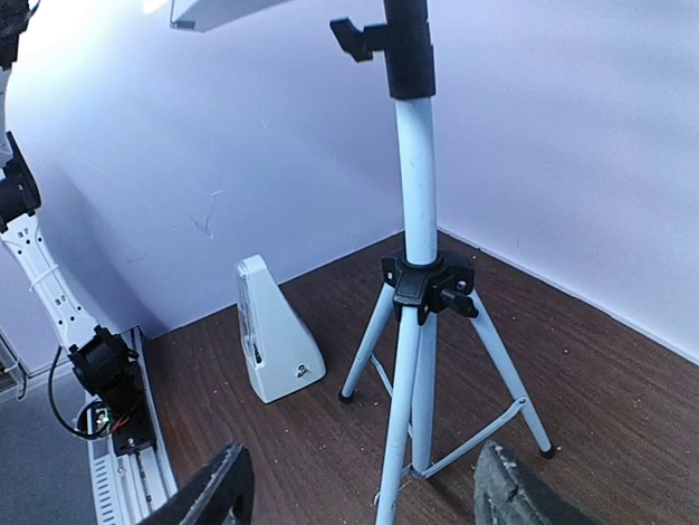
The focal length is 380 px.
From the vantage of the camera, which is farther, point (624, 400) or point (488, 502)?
point (624, 400)

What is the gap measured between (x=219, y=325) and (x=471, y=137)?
24.77 inches

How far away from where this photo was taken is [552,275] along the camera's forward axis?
2.226ft

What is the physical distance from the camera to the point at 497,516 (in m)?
0.073

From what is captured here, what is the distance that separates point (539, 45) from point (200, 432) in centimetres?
81.0

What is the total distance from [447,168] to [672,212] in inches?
19.96

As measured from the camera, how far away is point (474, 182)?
2.547 feet

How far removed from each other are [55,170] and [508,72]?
828mm

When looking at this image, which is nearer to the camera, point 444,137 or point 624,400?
point 624,400

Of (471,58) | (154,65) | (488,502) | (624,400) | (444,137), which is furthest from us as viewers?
(444,137)

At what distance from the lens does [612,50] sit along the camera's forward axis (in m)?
0.410

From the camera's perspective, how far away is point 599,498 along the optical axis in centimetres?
30.7

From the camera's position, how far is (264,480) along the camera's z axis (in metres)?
0.402

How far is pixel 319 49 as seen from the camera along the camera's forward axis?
68.4 cm

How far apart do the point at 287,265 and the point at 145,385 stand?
41.2 cm

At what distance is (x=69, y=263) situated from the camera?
575mm

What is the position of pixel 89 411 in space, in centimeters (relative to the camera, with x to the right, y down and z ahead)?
(-43.9, 25.1, 50.2)

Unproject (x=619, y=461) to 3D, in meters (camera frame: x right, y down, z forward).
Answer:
(0.329, 0.246, 0.337)

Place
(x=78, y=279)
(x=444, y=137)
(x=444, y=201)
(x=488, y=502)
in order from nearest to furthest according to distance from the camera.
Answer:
(x=488, y=502) < (x=78, y=279) < (x=444, y=137) < (x=444, y=201)

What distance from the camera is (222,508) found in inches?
2.81

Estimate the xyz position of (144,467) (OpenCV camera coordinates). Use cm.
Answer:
(-28.3, 28.2, 41.7)

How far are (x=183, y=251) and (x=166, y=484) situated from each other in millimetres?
445
